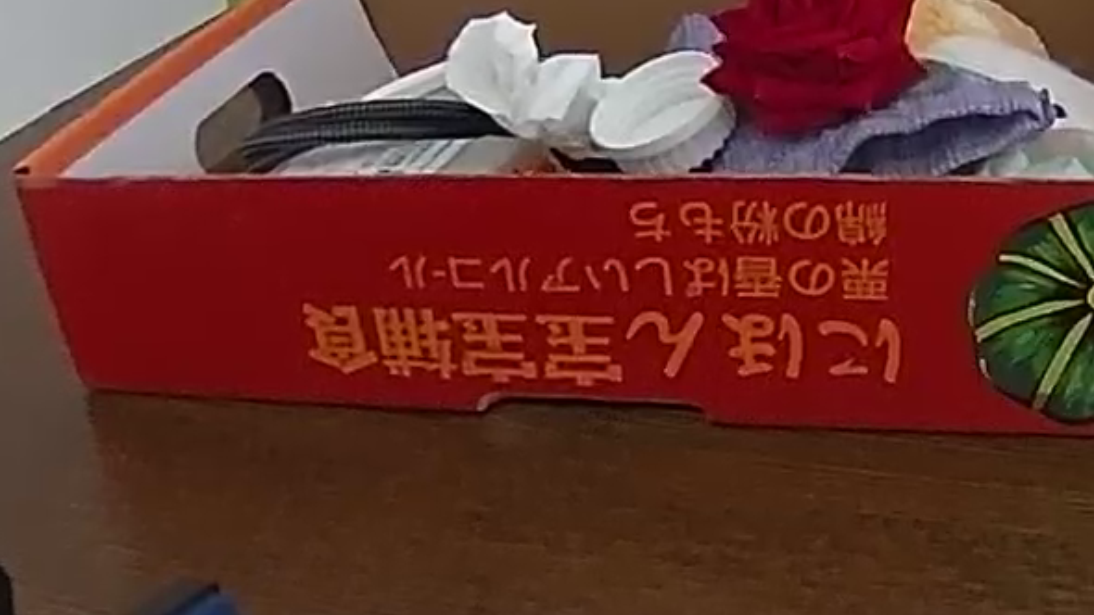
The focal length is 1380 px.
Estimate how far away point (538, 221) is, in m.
0.32
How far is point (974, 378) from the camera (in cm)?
32.5
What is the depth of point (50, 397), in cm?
38.6
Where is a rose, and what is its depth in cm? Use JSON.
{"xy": [811, 49], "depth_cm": 35.4}
